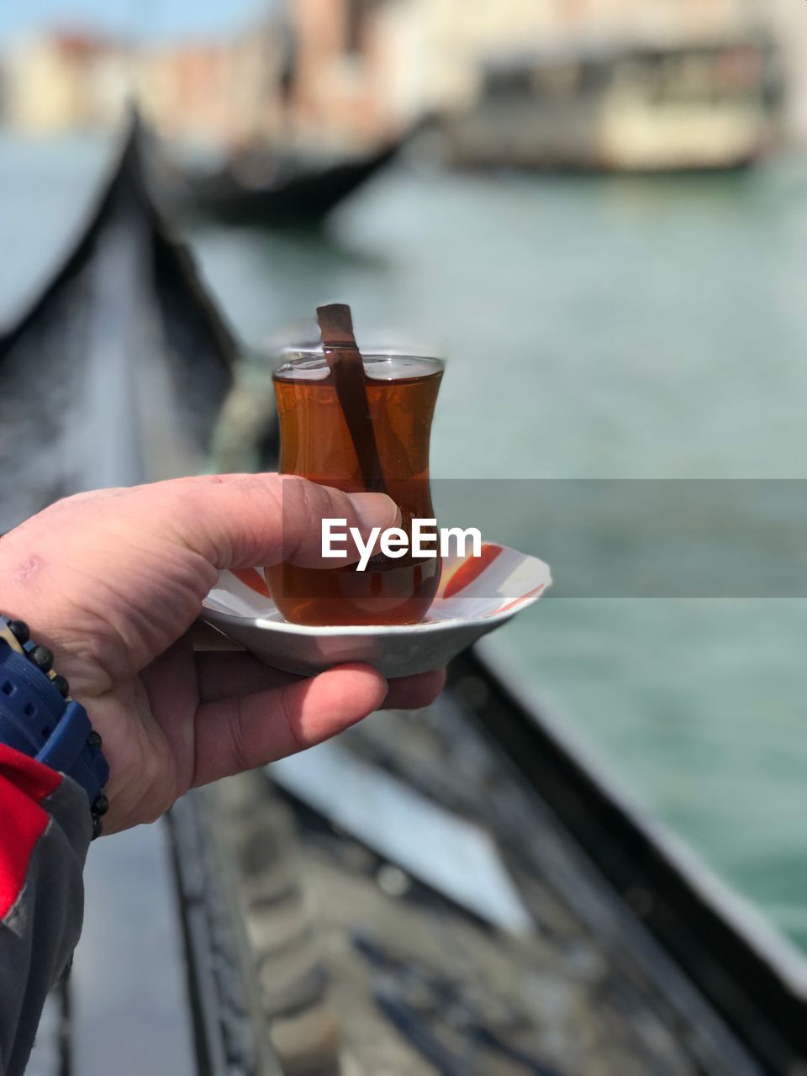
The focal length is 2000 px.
1. Can you tell whether the turkish tea glass seen at [342, 472] is broader than 37 mm? Format: JSON
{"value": true}
2. Do you think the white saucer seen at [396, 642] or the glass rim seen at [368, 356] is bigger in real life? Format: JSON
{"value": "white saucer"}
3. What is the Euclidean distance between the turkish tea glass seen at [342, 472] and the white saucer seen at [396, 642]? (in millimeters) Format: JSON
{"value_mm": 60}
4. Along its longest axis, how long is the turkish tea glass seen at [342, 472]? (in millimeters) Format: JSON
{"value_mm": 86}
